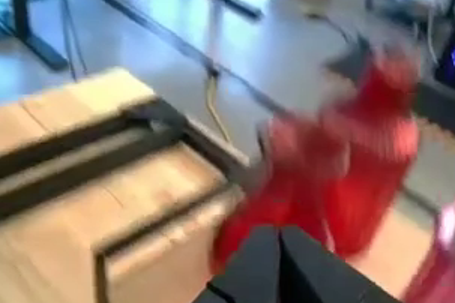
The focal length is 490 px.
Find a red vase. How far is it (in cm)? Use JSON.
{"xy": [307, 155], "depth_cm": 22.1}
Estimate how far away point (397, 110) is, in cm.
25.4
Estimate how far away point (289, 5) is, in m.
3.315
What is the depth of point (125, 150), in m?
0.559
